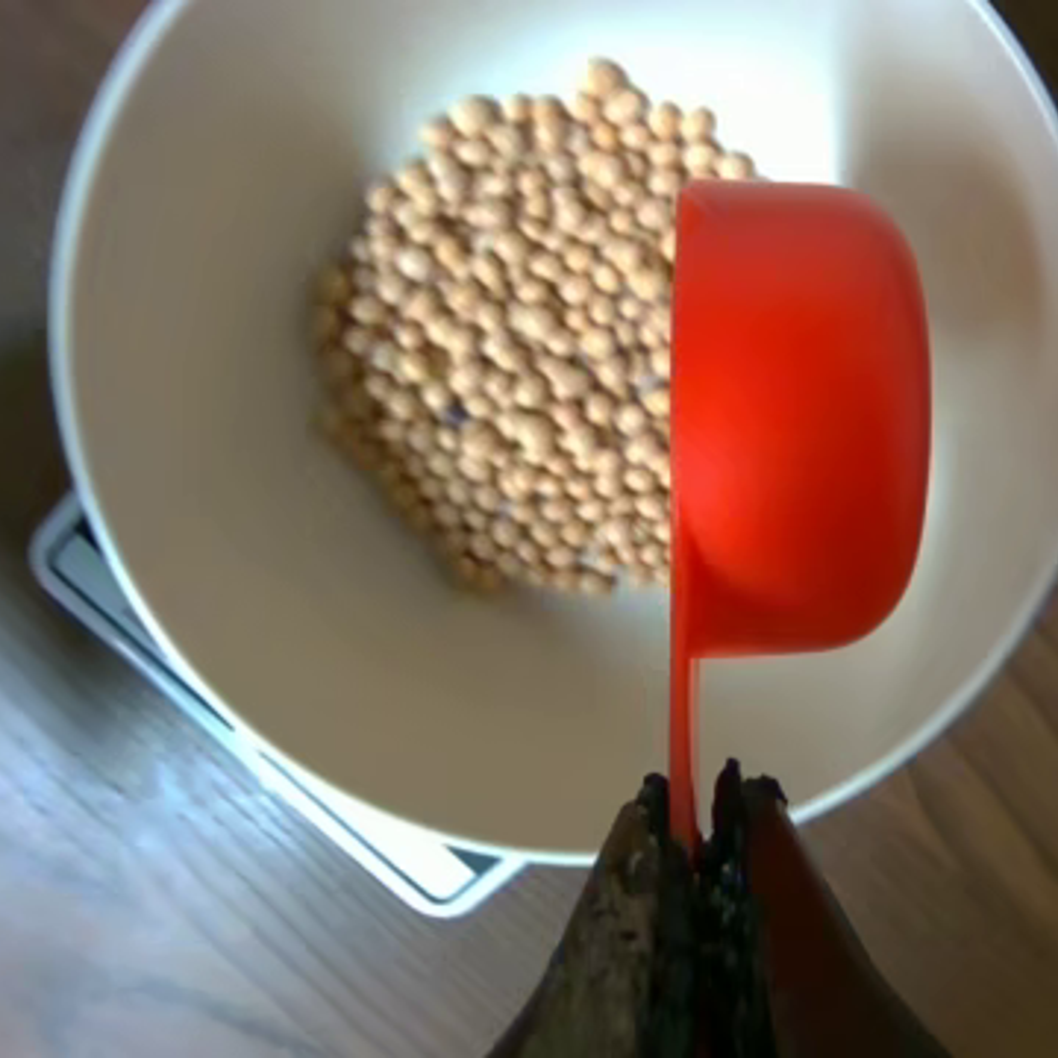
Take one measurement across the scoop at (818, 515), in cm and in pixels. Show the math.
Real size ≈ 2.7 cm
Endpoints: (671, 515), (924, 515)
Size in the image = 924 − 671 = 253 px
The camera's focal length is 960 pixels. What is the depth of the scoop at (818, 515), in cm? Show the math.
Depth = focal length × real size ÷ size in the image = 960 × 2.7 ÷ 253 = 10.2 cm
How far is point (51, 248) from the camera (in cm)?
24.0
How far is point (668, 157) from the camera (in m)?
0.198
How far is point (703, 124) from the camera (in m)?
0.198
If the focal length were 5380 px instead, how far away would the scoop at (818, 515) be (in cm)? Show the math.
Depth = focal length × real size ÷ size in the image = 5380 × 2.7 ÷ 253 = 57.4 cm
